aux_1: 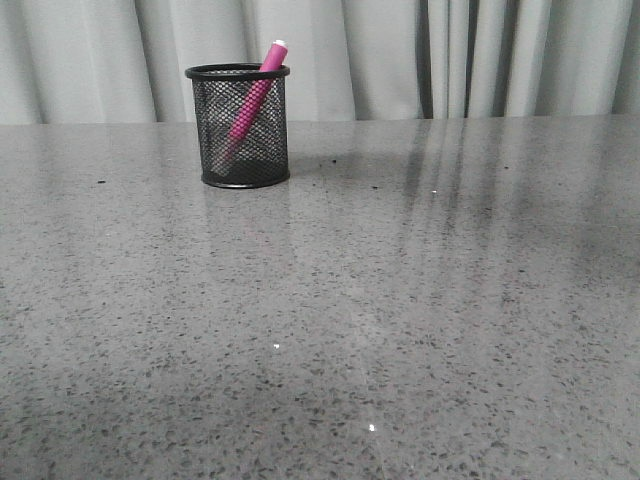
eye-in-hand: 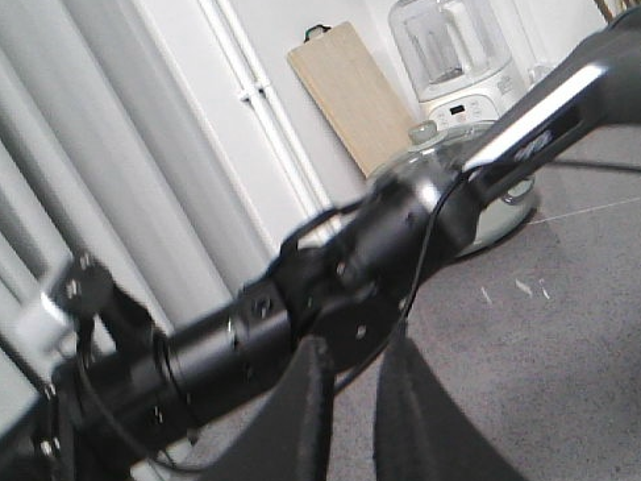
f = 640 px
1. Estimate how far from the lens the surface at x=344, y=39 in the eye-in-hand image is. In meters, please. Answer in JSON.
{"result_m": 1.34}
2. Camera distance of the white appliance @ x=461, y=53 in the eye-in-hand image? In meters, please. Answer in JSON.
{"result_m": 1.24}
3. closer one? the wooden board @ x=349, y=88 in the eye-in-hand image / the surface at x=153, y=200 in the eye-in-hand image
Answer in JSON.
{"result": "surface at x=153, y=200 in the eye-in-hand image"}
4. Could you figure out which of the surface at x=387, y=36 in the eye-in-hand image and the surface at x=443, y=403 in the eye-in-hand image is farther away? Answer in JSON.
{"result": "surface at x=387, y=36 in the eye-in-hand image"}
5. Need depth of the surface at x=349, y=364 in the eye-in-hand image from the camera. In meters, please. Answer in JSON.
{"result_m": 0.38}
